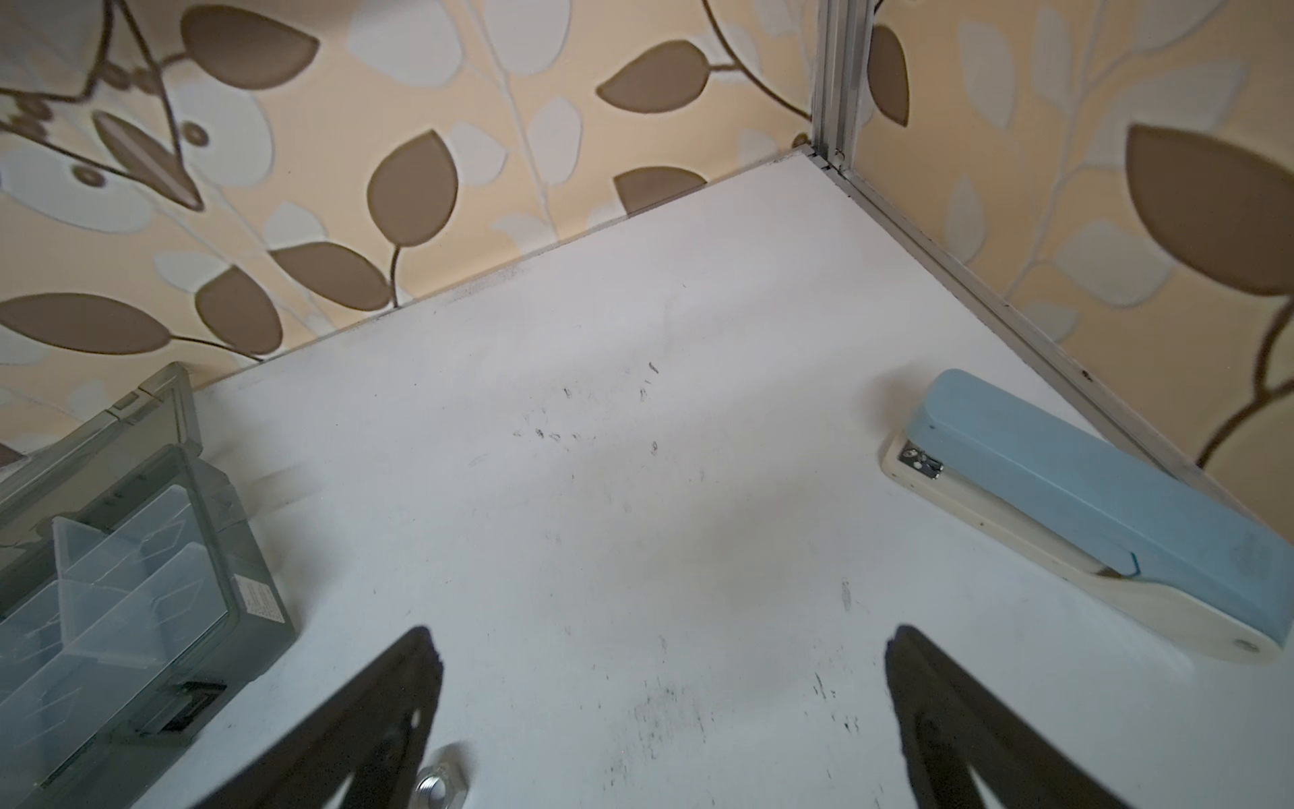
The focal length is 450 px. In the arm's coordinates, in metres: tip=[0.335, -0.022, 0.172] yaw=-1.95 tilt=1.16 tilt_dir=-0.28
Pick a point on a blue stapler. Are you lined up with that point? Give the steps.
Blue stapler: pixel (1121, 529)
Going straight down, the gripper lands at: (735, 732)
Offset right in the image ≈ 0.170 m
Offset up in the image ≈ 0.059 m
Image right, in the arm's axes = (cos(yaw), sin(yaw)) = (cos(-1.95), sin(-1.95)) = (-0.370, -0.929)
Image up, in the arm's axes = (-sin(yaw), cos(yaw)) = (0.929, -0.370)
Move = offset right × image right + offset up × image up = 0.170 × (-0.370, -0.929) + 0.059 × (0.929, -0.370) = (-0.008, -0.180) m
Goal = tip + move = (0.335, -0.022) + (-0.008, -0.180) = (0.327, -0.202) m
Length of the move = √((-0.008)² + (-0.180)²) = 0.180 m
Lined up (within 0.02 m)? 0.180 ≥ 0.02, so no
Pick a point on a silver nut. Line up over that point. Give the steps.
Silver nut: pixel (438, 785)
Going straight down, the gripper lands at: (735, 732)
Offset right in the image ≈ -0.152 m
Offset up in the image ≈ -0.019 m
Image right, in the arm's axes = (cos(yaw), sin(yaw)) = (cos(-1.95), sin(-1.95)) = (-0.370, -0.929)
Image up, in the arm's axes = (-sin(yaw), cos(yaw)) = (0.929, -0.370)
Move = offset right × image right + offset up × image up = -0.152 × (-0.370, -0.929) + (-0.019) × (0.929, -0.370) = (0.039, 0.148) m
Goal = tip + move = (0.335, -0.022) + (0.039, 0.148) = (0.374, 0.126) m
Length of the move = √(0.039² + 0.148²) = 0.153 m
Lined up before the move (within 0.02 m)? 0.153 ≥ 0.02, so no
